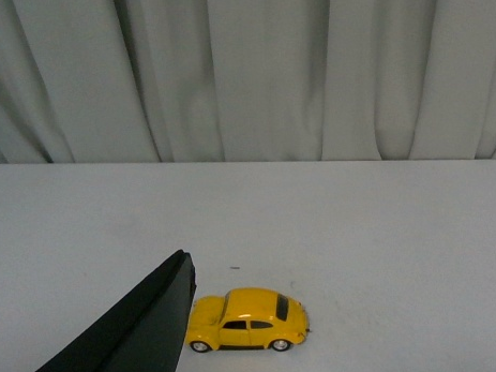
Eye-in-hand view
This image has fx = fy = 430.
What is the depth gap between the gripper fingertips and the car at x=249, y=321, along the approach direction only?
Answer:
Around 13.5cm forward.
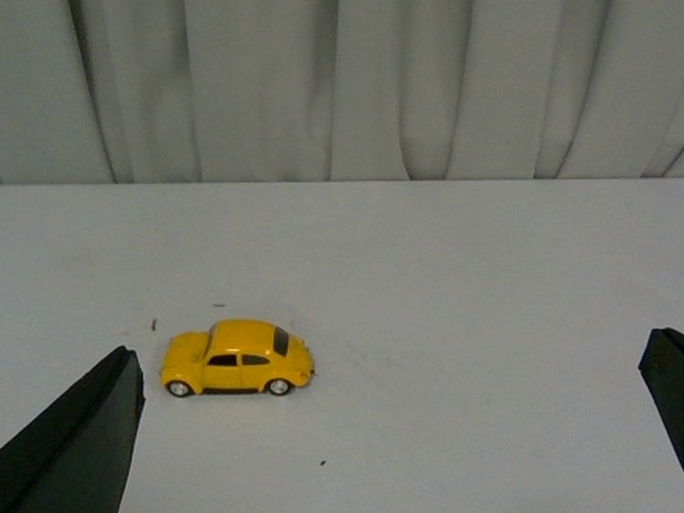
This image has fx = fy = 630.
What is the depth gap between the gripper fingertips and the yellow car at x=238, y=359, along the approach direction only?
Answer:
Around 22.3cm forward.
